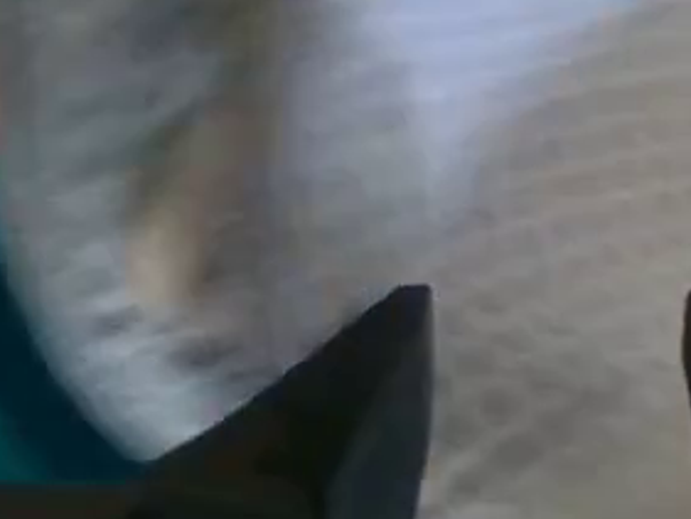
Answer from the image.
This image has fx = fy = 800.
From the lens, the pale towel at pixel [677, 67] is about 16 centimeters away.
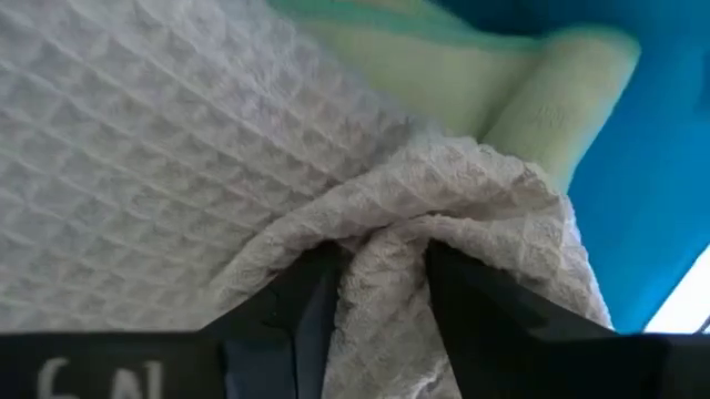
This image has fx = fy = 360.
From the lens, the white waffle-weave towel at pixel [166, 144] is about 8 centimeters away.
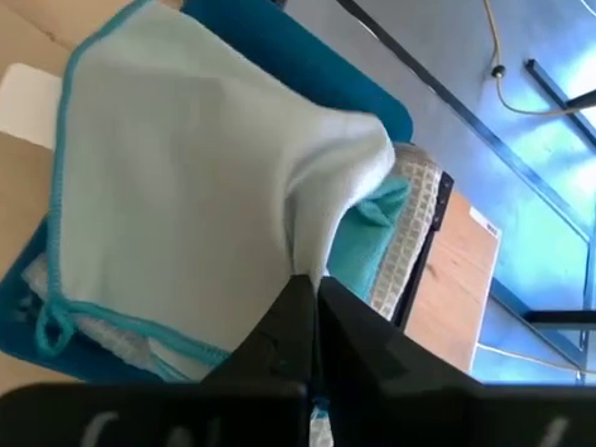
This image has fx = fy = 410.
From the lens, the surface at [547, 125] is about 228 centimeters away.
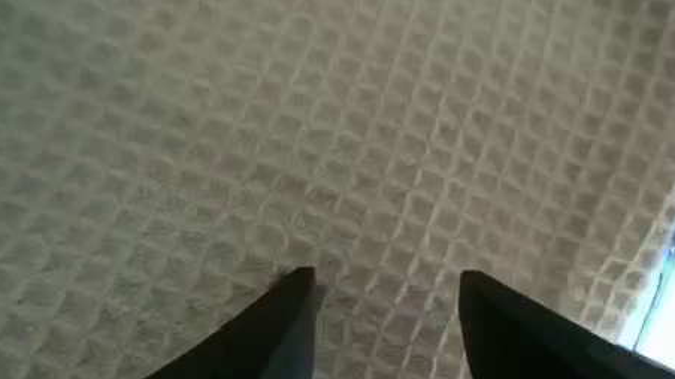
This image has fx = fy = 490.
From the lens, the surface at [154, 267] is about 11 centimeters away.
